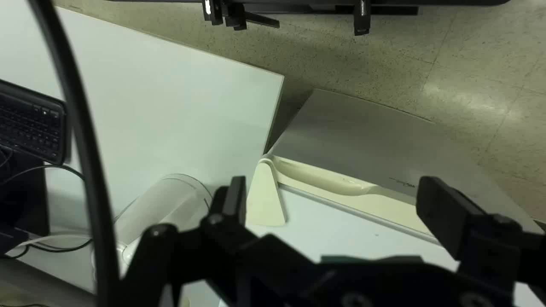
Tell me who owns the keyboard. The photo doesn't show who owns the keyboard.
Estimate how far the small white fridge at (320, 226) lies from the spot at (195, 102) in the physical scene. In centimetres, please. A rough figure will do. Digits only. 34
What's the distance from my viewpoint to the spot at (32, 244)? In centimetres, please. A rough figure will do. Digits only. 89
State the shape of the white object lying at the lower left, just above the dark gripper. It is roughly cylindrical.
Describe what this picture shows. A black gripper reaches over white surfaces holding a keyboard, cables, a pale rounded object and a grey-topped, cream-sided unit, with a speckled floor beyond.
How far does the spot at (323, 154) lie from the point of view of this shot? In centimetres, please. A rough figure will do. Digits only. 55
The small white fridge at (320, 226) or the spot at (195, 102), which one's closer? small white fridge at (320, 226)
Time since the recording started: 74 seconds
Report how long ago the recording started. 74 seconds ago
